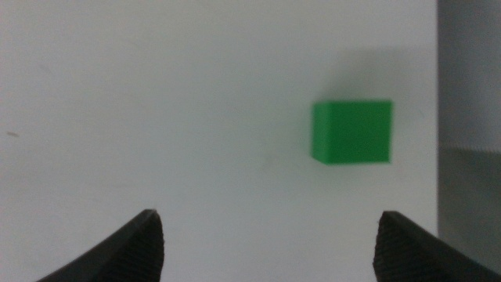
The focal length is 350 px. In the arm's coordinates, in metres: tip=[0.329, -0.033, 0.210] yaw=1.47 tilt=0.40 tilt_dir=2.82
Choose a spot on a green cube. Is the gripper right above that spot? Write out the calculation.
Green cube: at (352, 122)
Spot straight below the gripper: (237, 188)
Gap right in the image ~ 0.082 m
Gap up in the image ~ 0.054 m
Image right, in the arm's axes = (cos(yaw), sin(yaw)) = (cos(1.47), sin(1.47)) = (0.101, 0.995)
Image up, in the arm's axes = (-sin(yaw), cos(yaw)) = (-0.995, 0.101)
Move = gap right * image right + gap up * image up = 0.082 * (0.101, 0.995) + 0.054 * (-0.995, 0.101) = (-0.045, 0.087) m
Target = tip + move = (0.329, -0.033) + (-0.045, 0.087) = (0.284, 0.054) m
Length of the move = sqrt((-0.045)**2 + 0.087**2) = 0.098 m
Lined up (within 0.02 m)? 0.098 >= 0.02, so no
